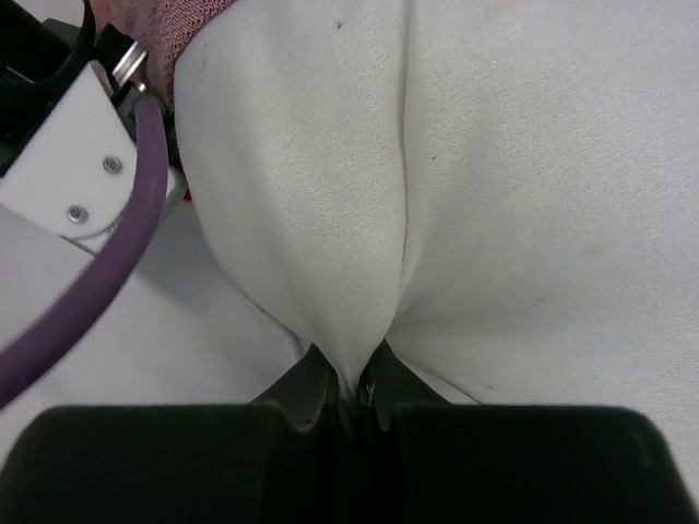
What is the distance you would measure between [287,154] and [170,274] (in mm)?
194

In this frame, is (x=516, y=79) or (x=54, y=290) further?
(x=54, y=290)

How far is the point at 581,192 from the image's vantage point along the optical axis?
4.94 inches

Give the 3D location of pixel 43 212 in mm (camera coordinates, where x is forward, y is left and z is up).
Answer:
(135, 99, 17)

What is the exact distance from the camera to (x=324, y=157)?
0.11 meters

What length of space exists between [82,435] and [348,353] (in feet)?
0.27

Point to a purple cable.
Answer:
(98,284)

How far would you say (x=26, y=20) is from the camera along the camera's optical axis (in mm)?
159

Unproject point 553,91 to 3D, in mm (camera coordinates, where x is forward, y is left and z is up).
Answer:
(120, -56, 49)

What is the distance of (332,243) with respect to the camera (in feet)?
0.36

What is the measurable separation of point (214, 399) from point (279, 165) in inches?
7.06

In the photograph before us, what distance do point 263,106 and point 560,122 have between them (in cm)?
8.3

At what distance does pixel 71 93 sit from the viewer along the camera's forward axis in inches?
5.15

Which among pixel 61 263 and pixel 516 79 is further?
pixel 61 263

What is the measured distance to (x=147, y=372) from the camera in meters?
0.25

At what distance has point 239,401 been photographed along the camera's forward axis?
9.62 inches

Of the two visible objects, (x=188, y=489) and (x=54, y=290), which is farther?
(x=54, y=290)

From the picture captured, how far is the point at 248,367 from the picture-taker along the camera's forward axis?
0.25m
